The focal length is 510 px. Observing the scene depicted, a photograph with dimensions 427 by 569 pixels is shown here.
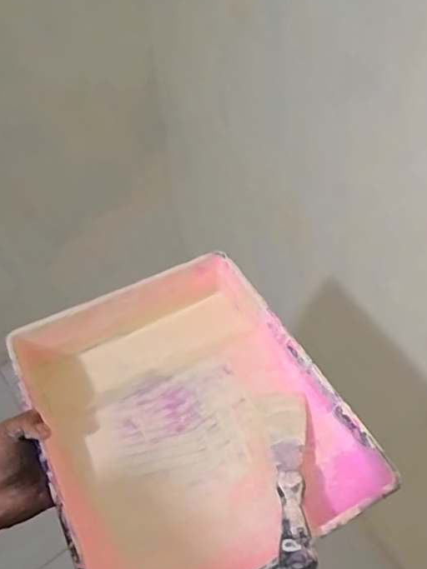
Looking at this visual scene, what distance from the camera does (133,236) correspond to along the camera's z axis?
5.015 ft

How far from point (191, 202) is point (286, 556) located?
1.32m

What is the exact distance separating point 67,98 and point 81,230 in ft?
1.68

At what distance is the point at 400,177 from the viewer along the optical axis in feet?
2.64

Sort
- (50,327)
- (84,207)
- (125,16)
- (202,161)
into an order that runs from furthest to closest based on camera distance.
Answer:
(202,161) → (84,207) → (125,16) → (50,327)

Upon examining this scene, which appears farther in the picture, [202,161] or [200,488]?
[202,161]

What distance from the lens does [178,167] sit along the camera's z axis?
1537 millimetres

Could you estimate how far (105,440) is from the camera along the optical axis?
54.1 cm

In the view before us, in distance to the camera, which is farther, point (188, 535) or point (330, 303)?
point (330, 303)

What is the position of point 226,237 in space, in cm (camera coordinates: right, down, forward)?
(4.2, -14.8, 159.4)

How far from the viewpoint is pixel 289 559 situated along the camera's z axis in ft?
1.30

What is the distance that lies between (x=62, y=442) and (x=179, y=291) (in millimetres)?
232

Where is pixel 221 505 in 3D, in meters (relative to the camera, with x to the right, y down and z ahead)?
(0.008, 0.205, 0.481)

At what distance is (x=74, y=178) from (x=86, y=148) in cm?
9.8

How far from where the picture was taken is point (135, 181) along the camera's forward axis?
1.42 meters

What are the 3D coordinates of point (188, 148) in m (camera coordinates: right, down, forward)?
(-0.070, -0.381, 1.417)

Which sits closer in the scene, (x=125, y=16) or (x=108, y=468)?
(x=108, y=468)

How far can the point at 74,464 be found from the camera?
20.79 inches

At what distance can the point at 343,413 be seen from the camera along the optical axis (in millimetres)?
506

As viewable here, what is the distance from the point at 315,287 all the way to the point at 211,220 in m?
0.70

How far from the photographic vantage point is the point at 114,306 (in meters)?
0.64

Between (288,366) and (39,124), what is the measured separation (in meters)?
0.73

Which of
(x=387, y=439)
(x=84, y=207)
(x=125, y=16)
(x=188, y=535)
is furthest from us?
(x=84, y=207)
